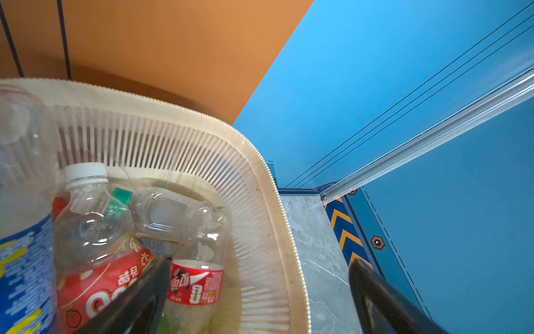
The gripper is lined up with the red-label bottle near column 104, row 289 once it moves 12.9 cm to the left and 7.0 cm down.
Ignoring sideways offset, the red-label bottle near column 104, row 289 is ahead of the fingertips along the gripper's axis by 3.6 cm.
